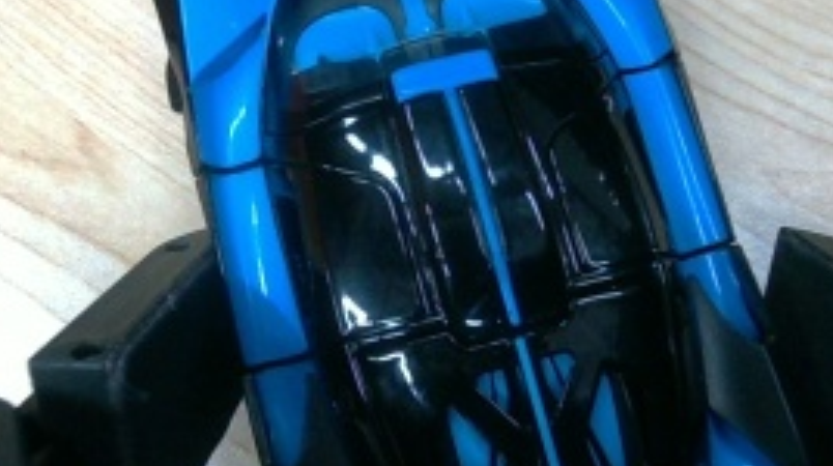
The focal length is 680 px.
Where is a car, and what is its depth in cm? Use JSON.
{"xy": [517, 408], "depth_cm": 6.4}
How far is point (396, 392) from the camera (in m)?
0.066
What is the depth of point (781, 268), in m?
0.085
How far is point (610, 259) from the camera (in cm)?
6.9
